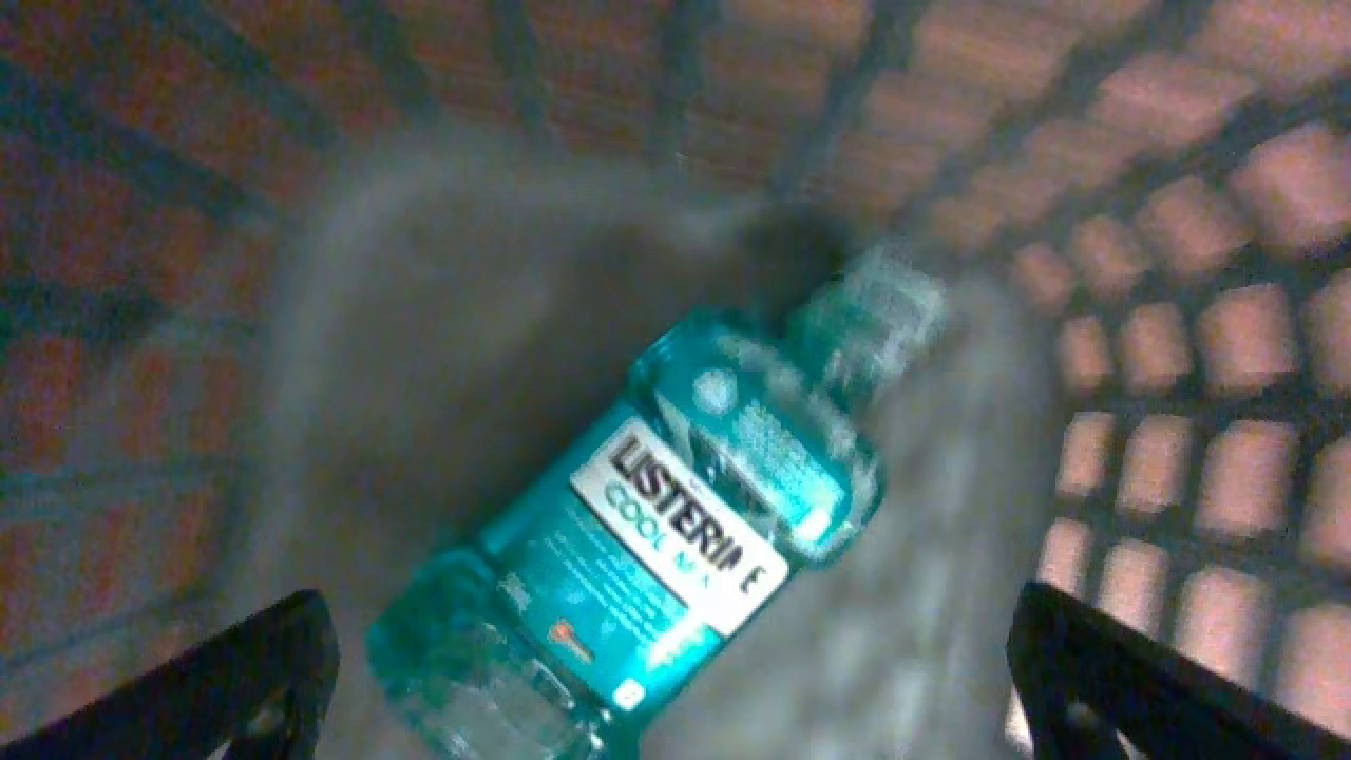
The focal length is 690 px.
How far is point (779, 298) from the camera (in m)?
0.20
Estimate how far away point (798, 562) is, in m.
0.17
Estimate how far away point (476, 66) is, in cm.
15.8
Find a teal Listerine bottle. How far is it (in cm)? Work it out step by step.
Pixel: (545, 634)
Edges: (594, 424), (767, 600)
Span in the image = sqrt((767 - 594)^2 + (600 - 424)^2) = 247 px
Real span ≈ 6.2 cm
Distance = focal length * real span / span in the image = 690 * 6.2 / 247 = 17.3 cm
